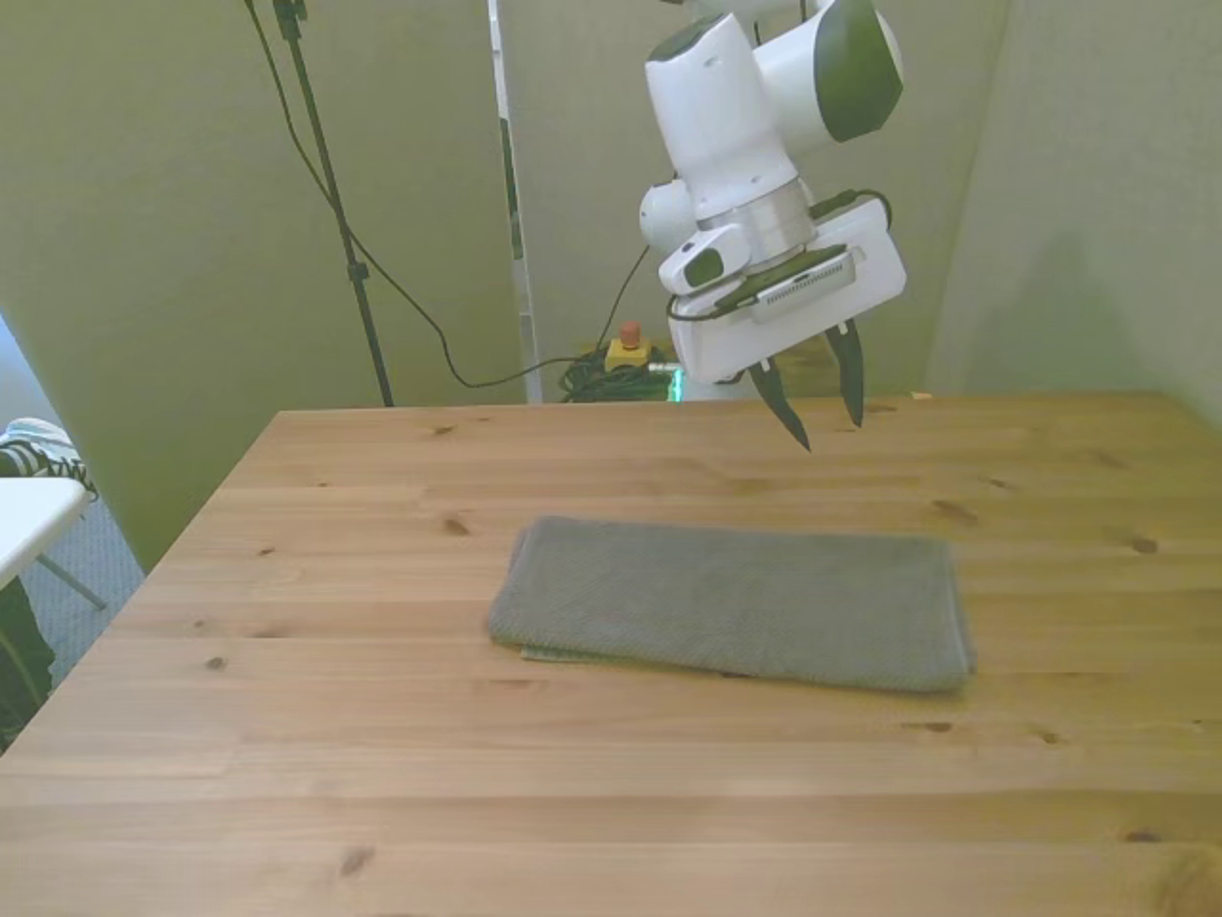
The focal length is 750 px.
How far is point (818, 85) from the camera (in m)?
0.576
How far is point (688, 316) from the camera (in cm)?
59.8
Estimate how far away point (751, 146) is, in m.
0.548
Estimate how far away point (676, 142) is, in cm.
56.1
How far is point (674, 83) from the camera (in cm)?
53.9
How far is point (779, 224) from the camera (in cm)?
56.7
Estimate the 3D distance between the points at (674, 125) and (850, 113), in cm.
14.3
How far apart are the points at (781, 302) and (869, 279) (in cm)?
7.5
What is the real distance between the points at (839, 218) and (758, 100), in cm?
12.1
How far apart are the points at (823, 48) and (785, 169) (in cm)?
9.6
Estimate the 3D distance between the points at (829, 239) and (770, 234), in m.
0.063
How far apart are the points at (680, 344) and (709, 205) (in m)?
0.109
